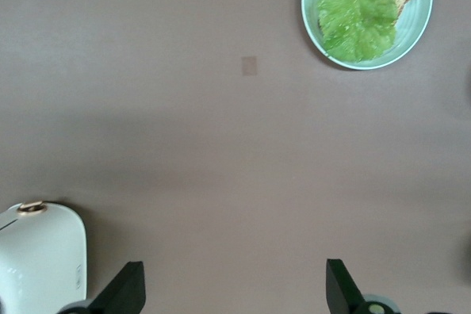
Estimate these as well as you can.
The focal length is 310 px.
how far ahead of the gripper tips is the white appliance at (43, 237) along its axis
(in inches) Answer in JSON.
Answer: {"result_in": 10.7}
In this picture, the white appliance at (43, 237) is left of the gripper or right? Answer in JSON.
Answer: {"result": "left"}
